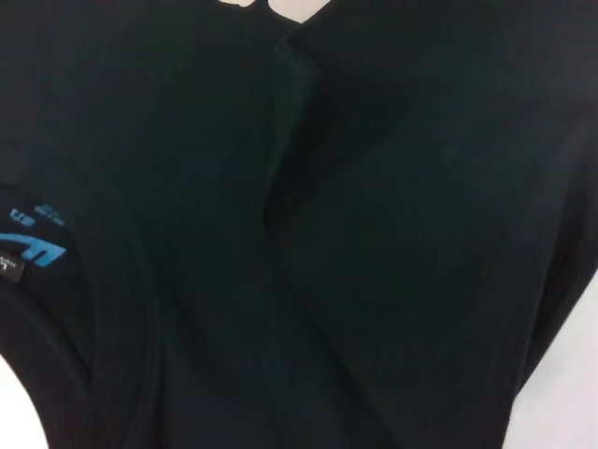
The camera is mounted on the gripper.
What's the depth to the point at (46, 129)?
Options: 27.6 cm | 54.8 cm | 109.0 cm | 13.9 cm
Answer: 27.6 cm
Looking at this photo, would you say the point at (551, 369) is nearer to the camera than the point at (61, 205)?
Options: Yes | No
Answer: Yes
Between the point at (320, 272) and the point at (239, 65), which is at greater depth?
Options: the point at (320, 272) | the point at (239, 65)
Answer: the point at (239, 65)
Find the depth of the point at (155, 225).
Options: 16.1 cm | 25.1 cm
Answer: 25.1 cm
Estimate the camera's range to the point at (149, 242).
Options: 24.9 cm | 11.7 cm
Answer: 24.9 cm
How far is the point at (551, 369) from the point at (155, 225)?
Options: 26.5 cm | 16.9 cm | 10.7 cm
Answer: 16.9 cm
